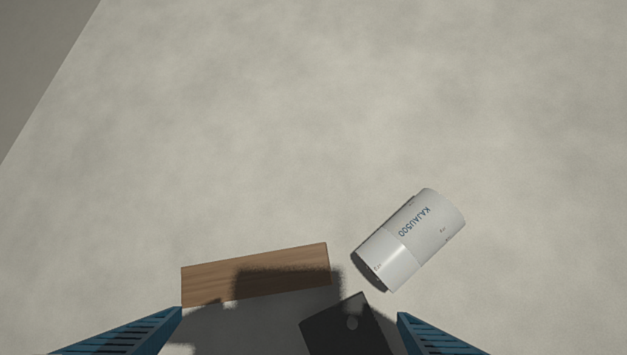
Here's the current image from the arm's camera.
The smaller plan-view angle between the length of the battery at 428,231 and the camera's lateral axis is 41 deg.
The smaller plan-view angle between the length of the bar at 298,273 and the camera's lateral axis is 9 deg.
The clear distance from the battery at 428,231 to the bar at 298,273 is 2.0 cm.
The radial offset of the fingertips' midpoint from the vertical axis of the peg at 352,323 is 2.7 cm.
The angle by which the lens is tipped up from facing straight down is 19 deg.
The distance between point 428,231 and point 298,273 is 8.8 cm.
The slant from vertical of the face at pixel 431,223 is 84 deg.
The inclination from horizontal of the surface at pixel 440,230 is 28 deg.
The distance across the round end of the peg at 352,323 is 0.6 cm.
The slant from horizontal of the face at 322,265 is 0 deg.
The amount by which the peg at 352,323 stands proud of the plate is 1.0 cm.
